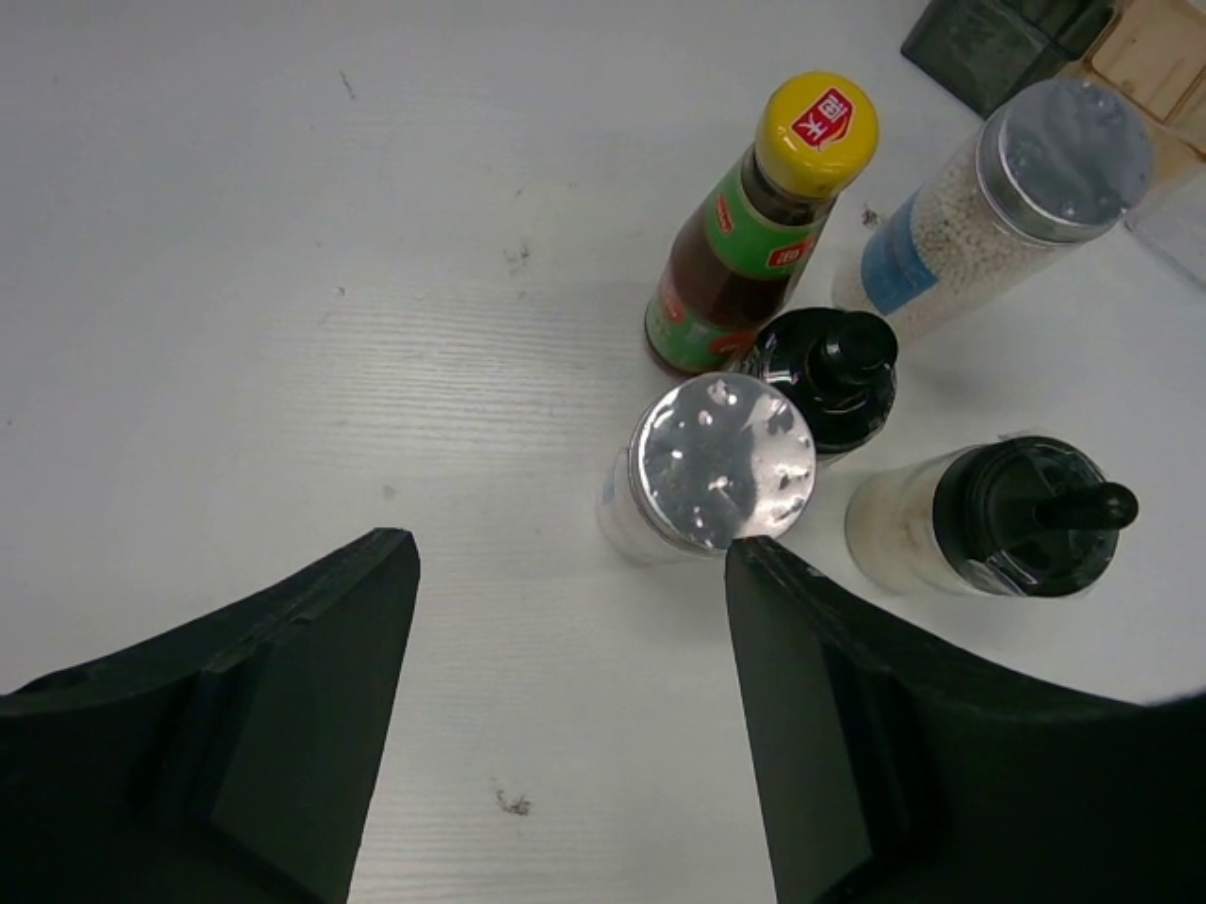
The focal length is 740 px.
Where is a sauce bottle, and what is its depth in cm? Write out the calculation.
Location: (743, 249)
Edge pixels: (711, 196), (809, 253)
Size in pixels = √((809 − 711)² + (253 − 196)²) = 113 px
Physical size ≈ 3.8 cm
Depth = focal length × physical size ÷ size in pixels = 740 × 3.8 ÷ 113 = 24.9 cm
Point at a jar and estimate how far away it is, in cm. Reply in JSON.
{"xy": [1052, 170], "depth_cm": 25.0}
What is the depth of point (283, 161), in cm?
38.4
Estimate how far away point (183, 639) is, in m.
0.086
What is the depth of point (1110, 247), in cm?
41.2
